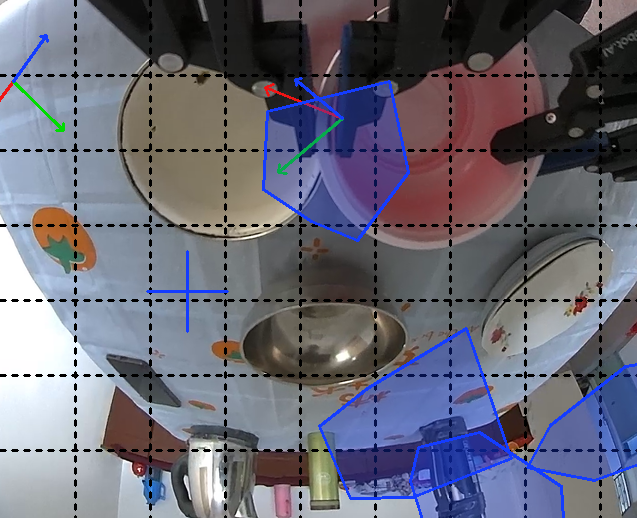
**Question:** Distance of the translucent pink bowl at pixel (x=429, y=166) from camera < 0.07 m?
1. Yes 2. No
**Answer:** 2.

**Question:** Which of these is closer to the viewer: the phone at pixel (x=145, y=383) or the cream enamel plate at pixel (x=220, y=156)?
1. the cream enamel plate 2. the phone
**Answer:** 1.

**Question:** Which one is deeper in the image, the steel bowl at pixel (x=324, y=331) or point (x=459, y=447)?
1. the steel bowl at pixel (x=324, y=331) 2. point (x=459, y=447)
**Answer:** 2.

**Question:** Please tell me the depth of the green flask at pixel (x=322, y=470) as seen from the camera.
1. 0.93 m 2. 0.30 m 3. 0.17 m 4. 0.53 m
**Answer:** 4.

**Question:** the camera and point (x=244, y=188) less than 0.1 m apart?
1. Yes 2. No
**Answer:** 2.

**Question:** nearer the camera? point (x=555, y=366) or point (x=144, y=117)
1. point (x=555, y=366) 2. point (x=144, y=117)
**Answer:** 2.

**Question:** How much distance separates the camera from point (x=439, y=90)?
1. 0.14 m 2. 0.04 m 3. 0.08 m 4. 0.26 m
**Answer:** 1.

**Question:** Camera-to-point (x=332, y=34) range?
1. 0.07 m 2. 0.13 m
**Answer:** 2.

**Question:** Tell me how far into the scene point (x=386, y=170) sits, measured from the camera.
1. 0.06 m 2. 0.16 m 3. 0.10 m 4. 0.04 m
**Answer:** 2.

